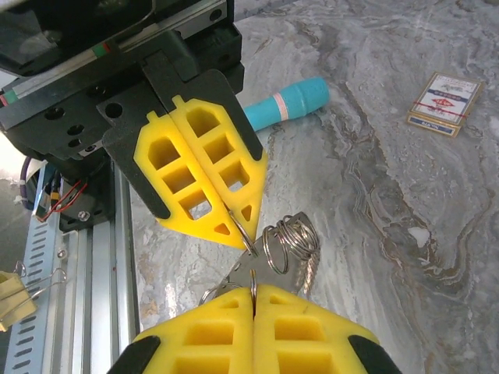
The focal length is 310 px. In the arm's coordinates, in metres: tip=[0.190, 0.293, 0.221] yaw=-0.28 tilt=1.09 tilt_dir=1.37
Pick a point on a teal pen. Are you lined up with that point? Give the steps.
Teal pen: at (284, 105)
Going straight down, the gripper lands at: (291, 373)
Offset right in the image ≈ 0.020 m, ignoring height (the point only appears left of the landing spot because of the viewpoint)
Offset up in the image ≈ 0.292 m
Image right, in the arm's axes = (cos(yaw), sin(yaw)) = (cos(-0.28), sin(-0.28)) = (0.961, -0.276)
Image up, in the arm's axes = (-sin(yaw), cos(yaw)) = (0.276, 0.961)
Move = offset right * image right + offset up * image up = 0.020 * (0.961, -0.276) + 0.292 * (0.276, 0.961) = (0.100, 0.275) m
New position = tip + move = (0.190, 0.293) + (0.100, 0.275) = (0.290, 0.568) m
Distance to move = sqrt(0.100^2 + 0.275^2) = 0.293 m
Lined up (within 0.02 m)? 0.293 >= 0.02, so no
